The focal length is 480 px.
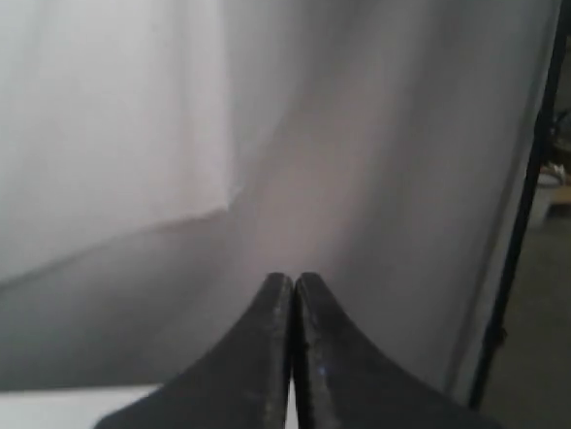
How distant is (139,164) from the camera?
0.68 meters

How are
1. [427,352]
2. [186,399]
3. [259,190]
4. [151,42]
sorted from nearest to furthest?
[186,399], [151,42], [259,190], [427,352]

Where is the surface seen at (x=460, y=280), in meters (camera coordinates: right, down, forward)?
(0.333, 0.126, 0.916)

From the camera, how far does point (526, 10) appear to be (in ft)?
2.29

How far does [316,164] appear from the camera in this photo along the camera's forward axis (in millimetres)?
766

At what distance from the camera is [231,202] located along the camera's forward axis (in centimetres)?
76.7

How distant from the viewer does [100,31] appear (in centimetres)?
58.1

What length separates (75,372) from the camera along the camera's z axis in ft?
2.93

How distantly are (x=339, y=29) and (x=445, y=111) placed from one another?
8.37 inches

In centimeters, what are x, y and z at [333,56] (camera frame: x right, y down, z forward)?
(7.0, -22.9, 68.7)

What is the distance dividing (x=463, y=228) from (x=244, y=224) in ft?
1.28

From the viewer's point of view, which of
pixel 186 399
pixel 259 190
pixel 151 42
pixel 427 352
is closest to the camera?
pixel 186 399

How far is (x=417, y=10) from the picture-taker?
0.68m

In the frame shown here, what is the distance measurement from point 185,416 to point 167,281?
32.51 inches

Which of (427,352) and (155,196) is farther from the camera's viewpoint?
(427,352)

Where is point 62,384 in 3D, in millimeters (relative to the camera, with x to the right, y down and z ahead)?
(-407, 310, 892)

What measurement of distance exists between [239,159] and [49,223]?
0.30 metres

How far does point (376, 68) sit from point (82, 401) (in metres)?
0.63

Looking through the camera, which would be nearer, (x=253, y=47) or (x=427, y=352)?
(x=253, y=47)

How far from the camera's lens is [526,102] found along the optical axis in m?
0.75

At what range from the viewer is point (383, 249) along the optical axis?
864 millimetres

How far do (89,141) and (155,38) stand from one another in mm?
168
